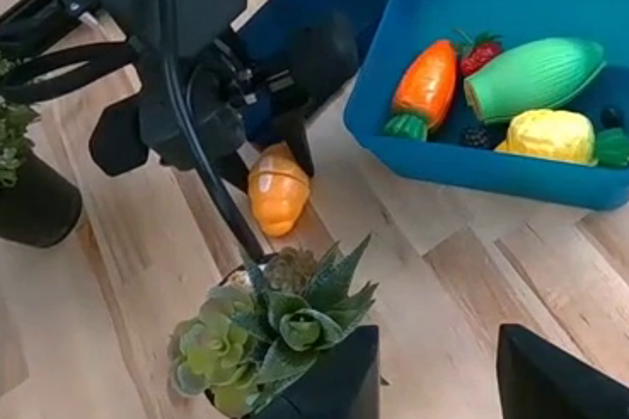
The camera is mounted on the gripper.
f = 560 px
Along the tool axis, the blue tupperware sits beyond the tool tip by 10.8 inches.
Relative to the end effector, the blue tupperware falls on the right.
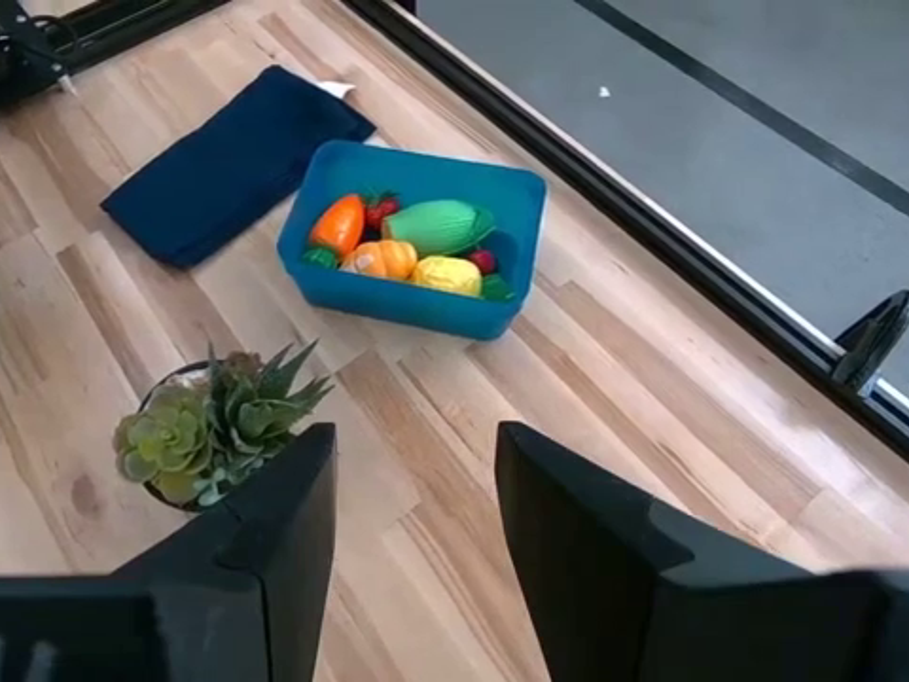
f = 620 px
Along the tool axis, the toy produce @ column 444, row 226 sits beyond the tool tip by 15.4 inches.
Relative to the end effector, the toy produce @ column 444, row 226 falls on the right.
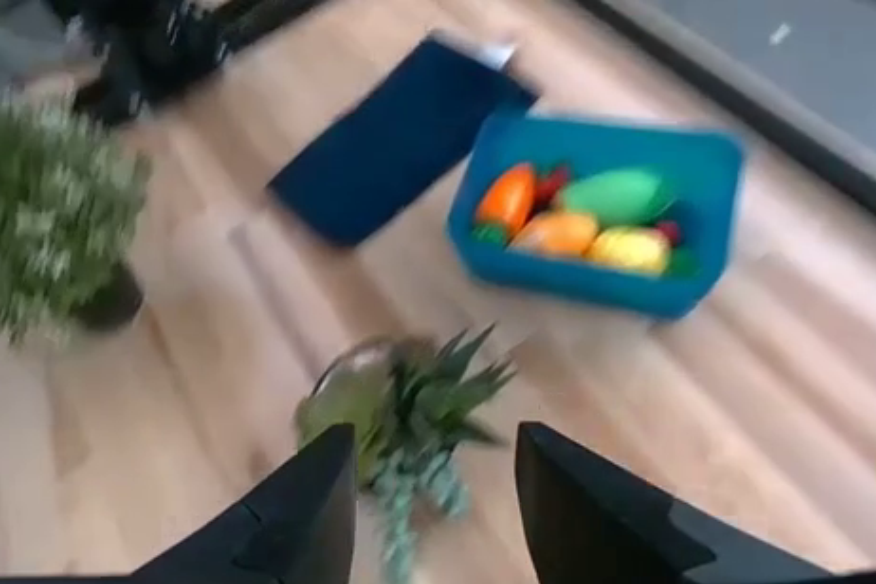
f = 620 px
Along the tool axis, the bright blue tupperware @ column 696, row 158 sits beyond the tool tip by 14.6 inches.
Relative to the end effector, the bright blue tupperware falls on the right.
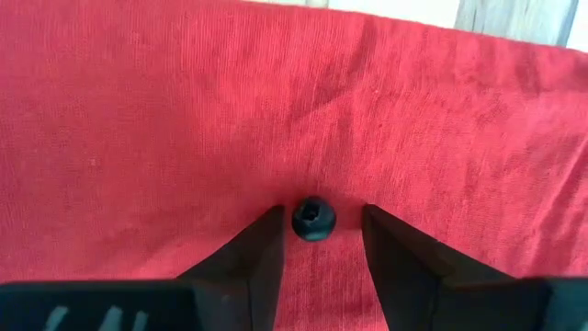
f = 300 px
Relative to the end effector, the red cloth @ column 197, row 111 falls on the left.
